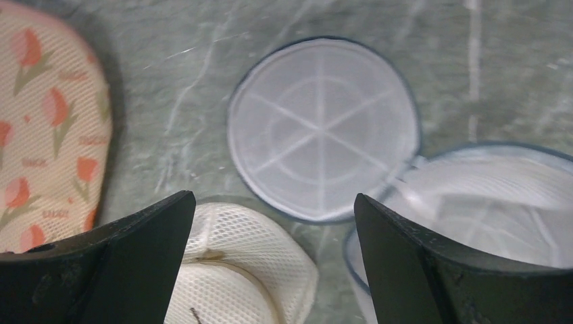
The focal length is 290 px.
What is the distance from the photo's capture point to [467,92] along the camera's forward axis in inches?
10.23

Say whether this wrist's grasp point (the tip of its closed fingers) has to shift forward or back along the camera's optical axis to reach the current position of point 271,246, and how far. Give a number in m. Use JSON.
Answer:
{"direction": "forward", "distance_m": 0.102}

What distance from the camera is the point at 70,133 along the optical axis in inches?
9.22

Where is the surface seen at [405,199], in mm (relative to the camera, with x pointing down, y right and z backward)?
(25, 85, -205)

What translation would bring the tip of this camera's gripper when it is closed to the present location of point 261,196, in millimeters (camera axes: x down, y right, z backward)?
(12, -16, -115)

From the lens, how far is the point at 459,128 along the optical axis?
0.262 metres

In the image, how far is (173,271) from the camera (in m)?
0.123

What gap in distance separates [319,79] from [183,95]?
0.400ft

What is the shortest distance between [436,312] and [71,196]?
0.920 ft

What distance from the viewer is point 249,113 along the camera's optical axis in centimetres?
26.1

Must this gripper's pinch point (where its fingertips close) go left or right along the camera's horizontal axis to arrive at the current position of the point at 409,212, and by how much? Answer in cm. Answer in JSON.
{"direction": "right", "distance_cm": 9.3}

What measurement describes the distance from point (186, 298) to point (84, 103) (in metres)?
0.176

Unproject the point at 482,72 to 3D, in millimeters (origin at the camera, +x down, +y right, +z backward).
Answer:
(-82, 176, -258)

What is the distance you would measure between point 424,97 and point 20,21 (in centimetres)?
32.6

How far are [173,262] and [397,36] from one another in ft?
0.827

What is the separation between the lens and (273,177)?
26.1cm

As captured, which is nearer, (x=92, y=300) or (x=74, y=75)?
(x=92, y=300)

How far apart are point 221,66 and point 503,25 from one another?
0.253m

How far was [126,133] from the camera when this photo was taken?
26.5cm

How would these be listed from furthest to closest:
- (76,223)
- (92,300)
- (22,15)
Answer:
(76,223) > (22,15) > (92,300)

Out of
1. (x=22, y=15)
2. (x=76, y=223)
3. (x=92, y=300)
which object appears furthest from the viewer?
(x=76, y=223)

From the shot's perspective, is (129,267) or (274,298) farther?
(274,298)

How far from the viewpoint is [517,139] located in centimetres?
26.3

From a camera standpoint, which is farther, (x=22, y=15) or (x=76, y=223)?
(x=76, y=223)

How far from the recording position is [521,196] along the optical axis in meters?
0.206

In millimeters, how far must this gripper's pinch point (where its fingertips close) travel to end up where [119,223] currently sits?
71

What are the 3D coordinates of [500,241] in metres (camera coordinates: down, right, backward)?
(0.070, 0.193, -0.259)
